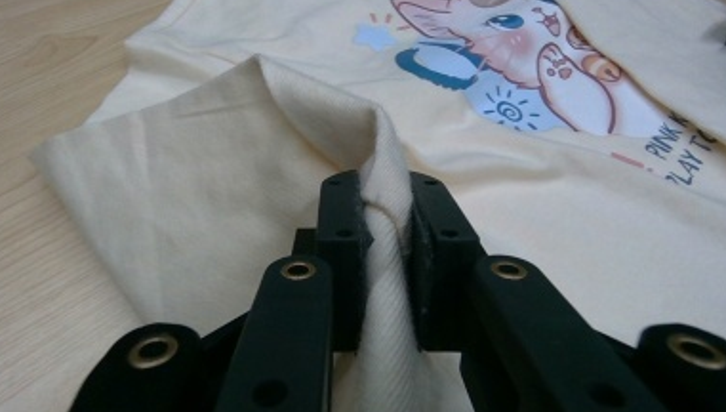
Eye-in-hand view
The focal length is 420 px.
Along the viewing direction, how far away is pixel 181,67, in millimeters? 216 millimeters
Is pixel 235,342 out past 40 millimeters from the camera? yes
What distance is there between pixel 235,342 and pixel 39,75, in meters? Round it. 0.22 meters
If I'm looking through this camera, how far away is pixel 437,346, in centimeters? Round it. 9 centimeters
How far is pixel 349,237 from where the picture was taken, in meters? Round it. 0.08 meters
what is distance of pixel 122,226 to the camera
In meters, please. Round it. 0.16 meters
